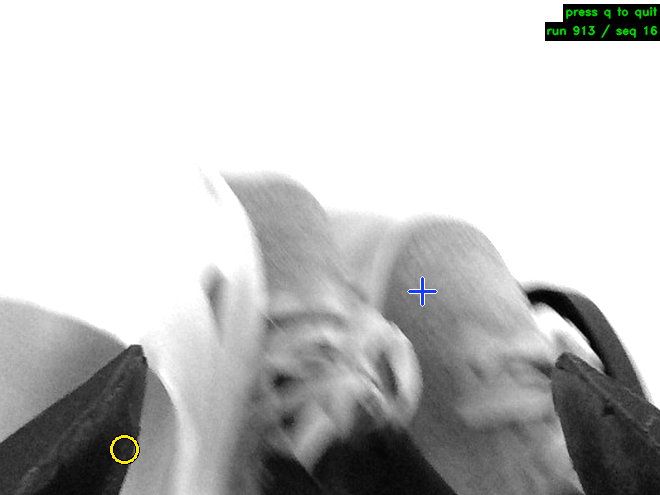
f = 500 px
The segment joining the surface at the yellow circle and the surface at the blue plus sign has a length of 7.5 inches.
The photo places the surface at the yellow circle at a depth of 3.4 inches.
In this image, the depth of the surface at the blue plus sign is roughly 10.1 inches.
